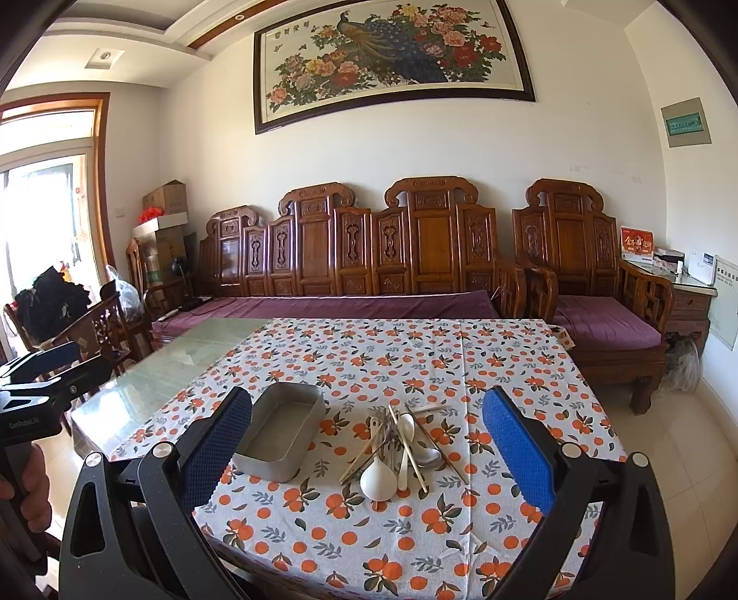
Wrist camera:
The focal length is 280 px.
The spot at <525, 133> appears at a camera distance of 4 feet.
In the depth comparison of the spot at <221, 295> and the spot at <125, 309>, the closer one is the spot at <125, 309>.
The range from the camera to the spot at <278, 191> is 6 feet.
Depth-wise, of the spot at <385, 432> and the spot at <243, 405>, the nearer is the spot at <243, 405>.
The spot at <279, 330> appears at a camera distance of 3 feet.
